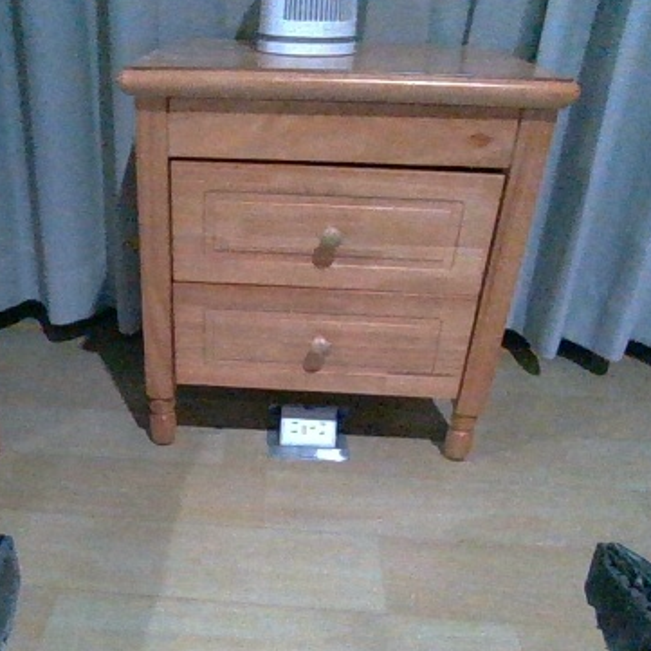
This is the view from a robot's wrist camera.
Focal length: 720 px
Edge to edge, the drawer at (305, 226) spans 5.6 in.
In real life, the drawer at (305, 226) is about 14.8 in long.
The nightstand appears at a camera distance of 32.8 in.
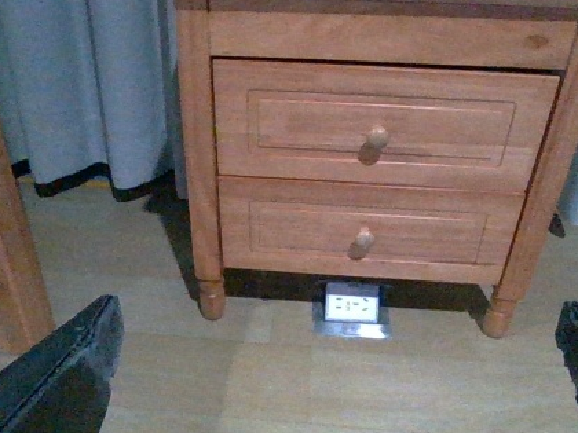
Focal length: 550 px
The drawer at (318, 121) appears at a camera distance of 23.9 in.
